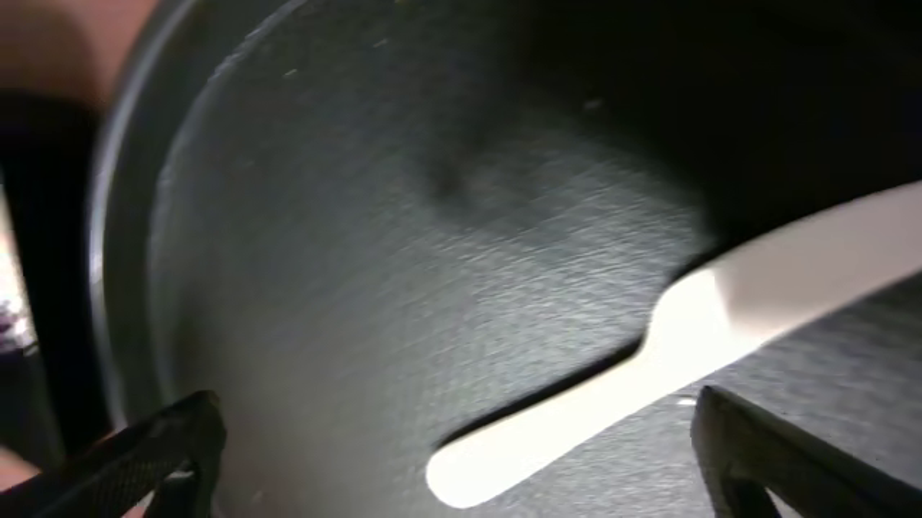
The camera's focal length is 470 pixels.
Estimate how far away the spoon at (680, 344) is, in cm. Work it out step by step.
Real size ≈ 2.4 cm
Endpoints: (657, 301), (699, 379)
Apparent size = √((699 - 657)² + (379 - 301)²) = 89 px
Depth = focal length · real size / apparent size = 470 · 2.4 / 89 = 12.7 cm
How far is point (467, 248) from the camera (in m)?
0.14
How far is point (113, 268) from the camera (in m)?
0.20
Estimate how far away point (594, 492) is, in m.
0.15
